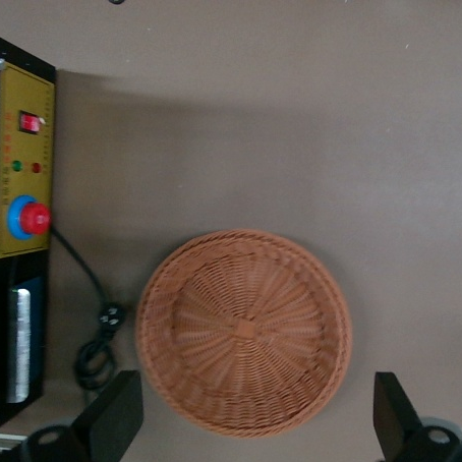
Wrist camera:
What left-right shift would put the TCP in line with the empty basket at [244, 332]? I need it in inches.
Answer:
left 2.1 inches
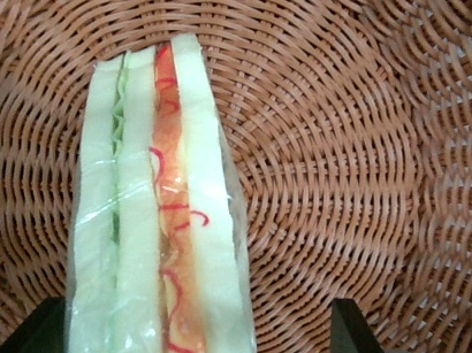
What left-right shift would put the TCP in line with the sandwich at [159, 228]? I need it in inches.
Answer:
left 0.5 inches
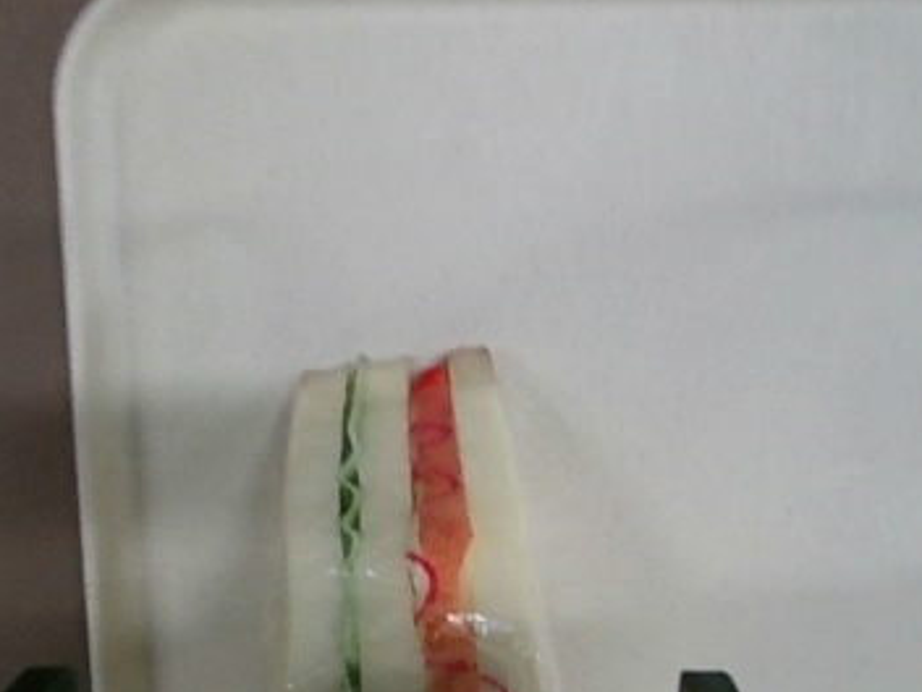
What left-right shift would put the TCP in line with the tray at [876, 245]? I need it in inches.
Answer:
right 4.6 inches
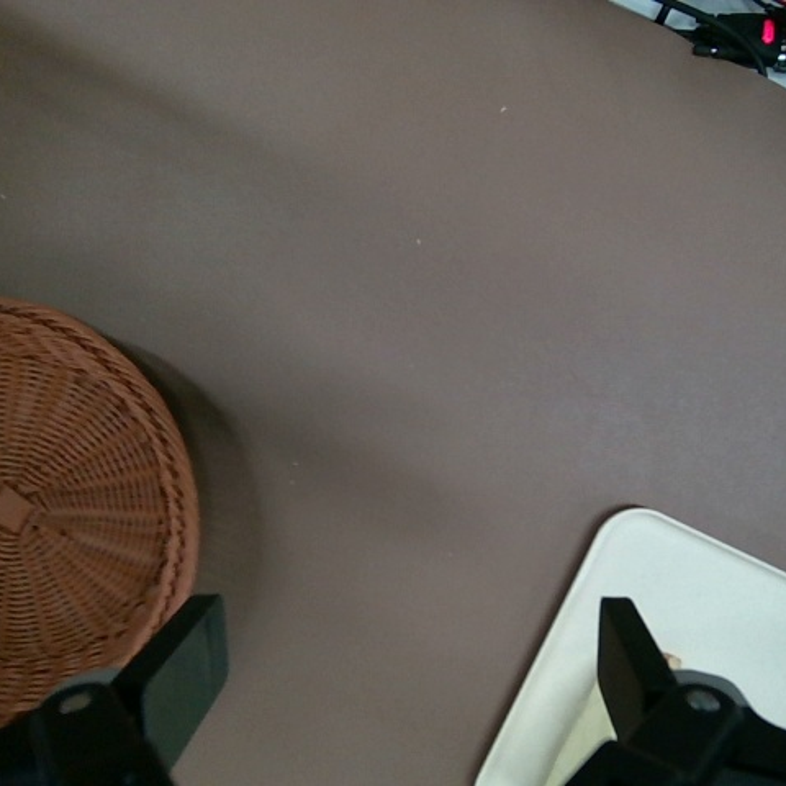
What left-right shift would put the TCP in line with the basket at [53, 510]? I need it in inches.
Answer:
left 10.9 inches
